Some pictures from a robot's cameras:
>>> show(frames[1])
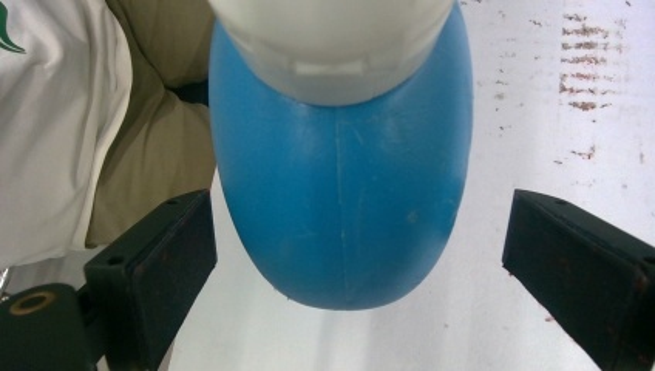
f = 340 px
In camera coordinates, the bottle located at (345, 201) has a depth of 4.6 centimeters.
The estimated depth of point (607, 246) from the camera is 6.4 centimeters.
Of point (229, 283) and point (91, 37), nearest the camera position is point (229, 283).
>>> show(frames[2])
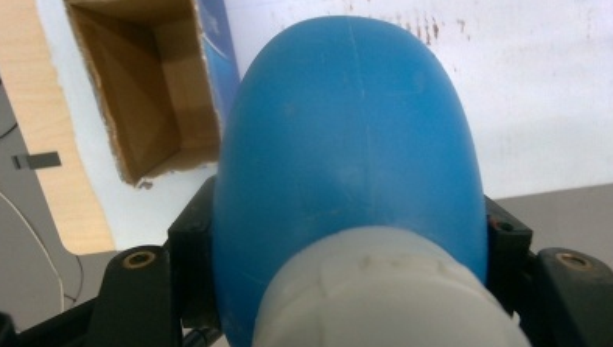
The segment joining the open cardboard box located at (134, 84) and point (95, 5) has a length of 8.6 centimeters.
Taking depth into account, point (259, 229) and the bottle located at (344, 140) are 2.6 centimeters apart.
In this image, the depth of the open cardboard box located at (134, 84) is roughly 34.2 centimeters.
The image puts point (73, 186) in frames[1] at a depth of 31.8 centimeters.
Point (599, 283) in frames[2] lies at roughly 6.4 centimeters from the camera.
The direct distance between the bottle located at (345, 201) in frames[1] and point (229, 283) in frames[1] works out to 19.4 centimeters.
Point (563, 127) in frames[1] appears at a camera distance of 22.2 centimeters.
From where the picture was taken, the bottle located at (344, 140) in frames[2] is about 7.1 centimeters away.
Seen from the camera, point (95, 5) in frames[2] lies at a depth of 27.0 centimeters.
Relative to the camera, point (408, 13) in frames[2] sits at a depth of 41.9 centimeters.
